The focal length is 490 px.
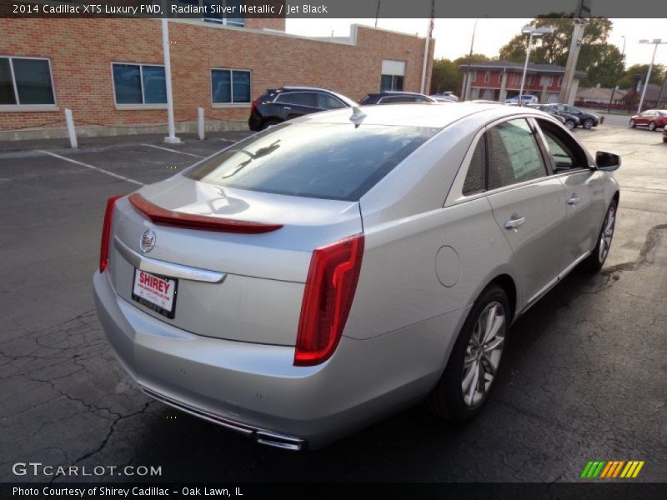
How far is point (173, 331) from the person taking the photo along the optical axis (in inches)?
81.3

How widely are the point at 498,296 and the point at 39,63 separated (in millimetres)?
15680

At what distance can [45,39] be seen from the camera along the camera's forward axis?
45.4 feet

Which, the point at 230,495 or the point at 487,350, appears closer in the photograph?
the point at 230,495

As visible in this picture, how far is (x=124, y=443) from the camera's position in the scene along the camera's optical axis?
249 cm

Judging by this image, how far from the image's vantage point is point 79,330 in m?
3.59

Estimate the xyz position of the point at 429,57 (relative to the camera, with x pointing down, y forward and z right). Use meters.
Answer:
(-11.69, 29.52, 5.86)

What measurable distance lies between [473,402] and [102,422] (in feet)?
6.64

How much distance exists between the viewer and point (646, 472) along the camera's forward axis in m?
2.39

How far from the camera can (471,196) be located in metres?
2.56

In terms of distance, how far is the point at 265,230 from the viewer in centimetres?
194

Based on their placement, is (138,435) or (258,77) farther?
(258,77)

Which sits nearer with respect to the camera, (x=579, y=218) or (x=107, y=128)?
(x=579, y=218)

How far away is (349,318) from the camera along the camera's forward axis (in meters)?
1.86

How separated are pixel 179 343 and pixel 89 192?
7.11 metres

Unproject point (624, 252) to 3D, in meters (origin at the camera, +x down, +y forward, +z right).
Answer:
(0.03, 5.82, 3.49)

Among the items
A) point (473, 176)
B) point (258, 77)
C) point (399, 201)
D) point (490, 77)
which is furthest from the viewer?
point (490, 77)

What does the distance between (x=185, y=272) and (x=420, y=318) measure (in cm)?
102

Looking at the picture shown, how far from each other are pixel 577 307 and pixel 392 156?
2688 mm

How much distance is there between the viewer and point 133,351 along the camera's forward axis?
2176 millimetres

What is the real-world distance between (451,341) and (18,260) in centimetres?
457

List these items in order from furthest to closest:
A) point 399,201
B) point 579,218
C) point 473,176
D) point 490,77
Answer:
point 490,77 → point 579,218 → point 473,176 → point 399,201

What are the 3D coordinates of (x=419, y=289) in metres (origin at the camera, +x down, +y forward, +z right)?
(0.17, 2.11, 0.38)
